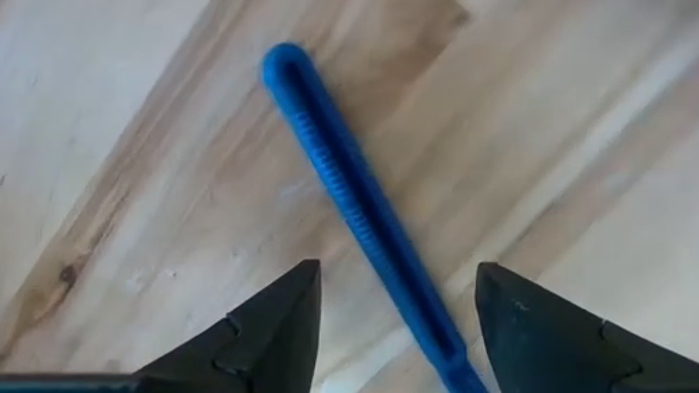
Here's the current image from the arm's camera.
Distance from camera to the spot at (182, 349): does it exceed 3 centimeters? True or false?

True.

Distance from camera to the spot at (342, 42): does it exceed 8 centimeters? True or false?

True.

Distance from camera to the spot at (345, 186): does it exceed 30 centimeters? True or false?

False.

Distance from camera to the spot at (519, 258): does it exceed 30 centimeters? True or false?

False.

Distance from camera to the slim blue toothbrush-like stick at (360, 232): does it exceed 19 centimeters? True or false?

False.

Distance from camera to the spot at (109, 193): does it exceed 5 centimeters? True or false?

True.

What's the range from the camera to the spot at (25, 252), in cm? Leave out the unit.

11.9

